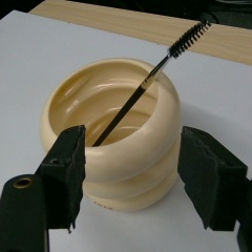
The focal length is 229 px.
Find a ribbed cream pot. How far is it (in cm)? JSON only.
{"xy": [119, 151], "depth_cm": 13.9}
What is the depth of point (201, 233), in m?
0.183
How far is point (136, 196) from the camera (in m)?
0.184
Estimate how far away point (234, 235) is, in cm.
17.8
